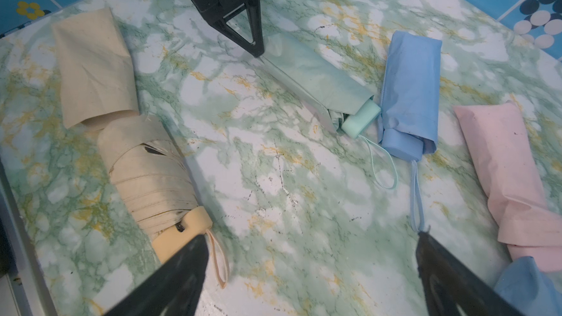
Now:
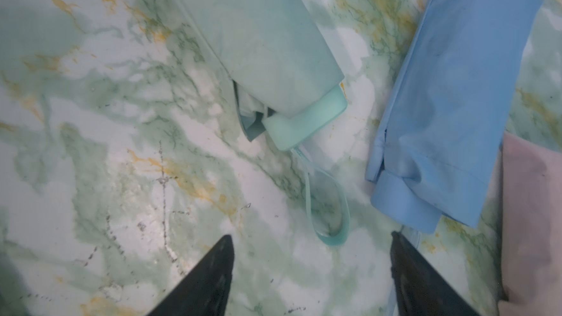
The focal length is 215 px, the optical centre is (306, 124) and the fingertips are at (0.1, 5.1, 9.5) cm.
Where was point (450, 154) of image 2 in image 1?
[409, 109]
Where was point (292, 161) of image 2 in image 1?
[336, 139]
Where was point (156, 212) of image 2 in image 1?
[276, 171]
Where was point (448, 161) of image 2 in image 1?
[409, 112]
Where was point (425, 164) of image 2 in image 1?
[400, 117]
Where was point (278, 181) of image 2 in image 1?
[331, 150]
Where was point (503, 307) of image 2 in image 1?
[489, 205]
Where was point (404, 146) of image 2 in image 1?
[389, 113]
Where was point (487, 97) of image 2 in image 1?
[420, 84]
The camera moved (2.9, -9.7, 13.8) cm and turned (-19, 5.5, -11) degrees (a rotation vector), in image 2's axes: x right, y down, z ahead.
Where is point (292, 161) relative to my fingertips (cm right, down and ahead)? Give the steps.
In image 1: (336, 139)
Lens distortion: small
Without the rotation = (336, 139) rotated by (19, -5.5, 11) degrees = (319, 71)
Parallax in y = 71 - 161 = -90 px
Pixels from centre = 71 - 124 = -53 px
Depth = (focal length * move down - pixels from centre * move ahead) / parallax = (215 * (-9.7) - (-53) * 13.8) / (-90) = (-2085.5 - (-731.4)) / (-90) = -1354.1 / (-90) = 15.0 cm
Right of the camera ~ -1.0 cm
Down from the camera ~ 2.4 cm
Offset = (right, down, depth) - fingertips = (-1.0, 2.4, 15.0) - (0.1, 5.1, 9.5) = (-1.1, -2.7, 5.5) cm
Between the fingers? no
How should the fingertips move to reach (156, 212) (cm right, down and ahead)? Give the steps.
In image 1: (276, 171)
Lens distortion: small
Without the rotation = (276, 171) rotated by (19, -5.5, 11) degrees = (253, 91)
Parallax in y = 91 - 212 = -121 px
Pixels from centre = 91 - 124 = -33 px
Depth = (focal length * move down - pixels from centre * move ahead) / parallax = (215 * (-9.7) - (-33) * 13.8) / (-121) = (-2085.5 - (-455.4)) / (-121) = -1630.1 / (-121) = 13.5 cm
Right of the camera ~ -9.5 cm
Down from the camera ~ 5.2 cm
Offset = (right, down, depth) - fingertips = (-9.5, 5.2, 13.5) - (0.1, 5.1, 9.5) = (-9.6, 0.1, 4.0) cm
Between the fingers? no
